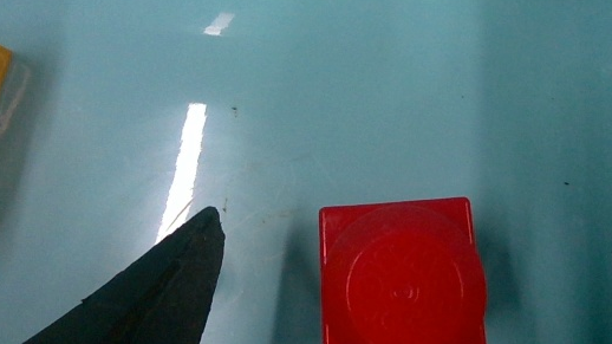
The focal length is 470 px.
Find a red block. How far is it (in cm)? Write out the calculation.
Location: (401, 289)
Opposite edges: (320, 293), (485, 286)
Size in pixels = sqrt((485 - 320)^2 + (293 - 286)^2) = 165 px
True size ≈ 2.7 cm
Depth = focal length * true size / size in pixels = 470 * 2.7 / 165 = 7.7 cm
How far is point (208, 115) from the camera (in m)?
0.134
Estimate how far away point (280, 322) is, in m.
0.120
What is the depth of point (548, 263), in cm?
12.4
